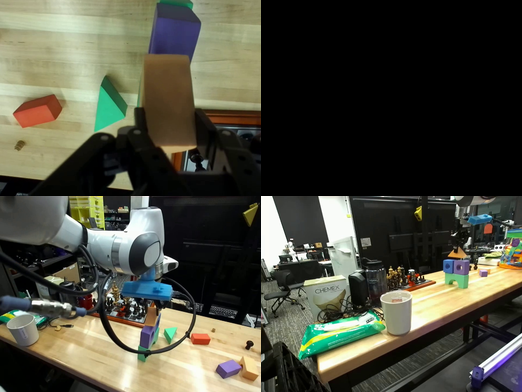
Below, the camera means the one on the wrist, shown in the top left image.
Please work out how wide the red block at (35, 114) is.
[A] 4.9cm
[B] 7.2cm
A
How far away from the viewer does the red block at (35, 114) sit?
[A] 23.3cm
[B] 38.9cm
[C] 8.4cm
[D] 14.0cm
B
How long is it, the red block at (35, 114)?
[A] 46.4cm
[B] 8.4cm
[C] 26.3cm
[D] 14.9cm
B
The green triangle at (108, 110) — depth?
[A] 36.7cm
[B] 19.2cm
A
